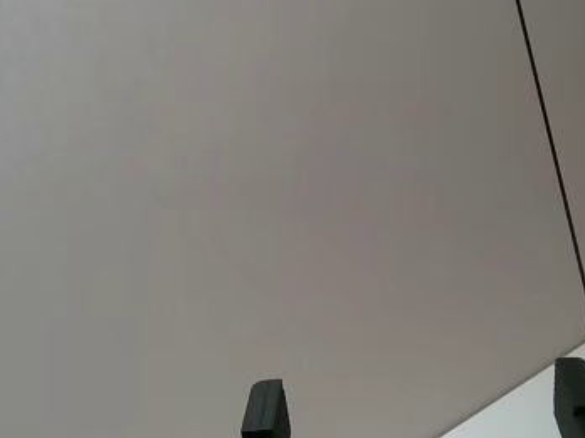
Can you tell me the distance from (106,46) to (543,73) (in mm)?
331

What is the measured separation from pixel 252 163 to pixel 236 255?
0.207ft

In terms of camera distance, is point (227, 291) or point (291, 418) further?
point (291, 418)

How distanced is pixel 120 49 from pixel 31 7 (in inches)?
2.03

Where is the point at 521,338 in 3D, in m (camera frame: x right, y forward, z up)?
(0.196, 0.554, -0.103)

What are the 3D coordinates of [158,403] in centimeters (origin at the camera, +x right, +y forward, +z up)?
(-8.5, 46.0, -12.0)

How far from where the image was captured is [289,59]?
44.5 centimetres

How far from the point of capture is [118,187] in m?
0.43

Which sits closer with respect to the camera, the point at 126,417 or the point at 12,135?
the point at 12,135

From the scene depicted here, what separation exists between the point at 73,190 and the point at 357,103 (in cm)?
19.3

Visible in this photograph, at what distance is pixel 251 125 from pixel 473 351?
0.26 meters

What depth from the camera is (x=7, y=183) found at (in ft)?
1.33

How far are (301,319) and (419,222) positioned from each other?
11.4 centimetres

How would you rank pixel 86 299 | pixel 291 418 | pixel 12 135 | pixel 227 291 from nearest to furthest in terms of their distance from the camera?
pixel 12 135 → pixel 86 299 → pixel 227 291 → pixel 291 418

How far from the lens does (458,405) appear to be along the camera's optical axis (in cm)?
54.3

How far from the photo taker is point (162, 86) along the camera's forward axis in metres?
0.42

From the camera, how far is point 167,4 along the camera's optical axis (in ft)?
1.36

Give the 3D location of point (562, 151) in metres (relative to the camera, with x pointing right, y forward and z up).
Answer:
(0.228, 0.534, 0.056)

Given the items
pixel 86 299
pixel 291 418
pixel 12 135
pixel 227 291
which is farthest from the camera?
pixel 291 418

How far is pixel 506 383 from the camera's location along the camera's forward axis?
55.7 cm

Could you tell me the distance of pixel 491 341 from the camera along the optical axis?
54.3 cm

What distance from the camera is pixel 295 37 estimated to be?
0.44m

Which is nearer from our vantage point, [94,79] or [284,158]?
[94,79]
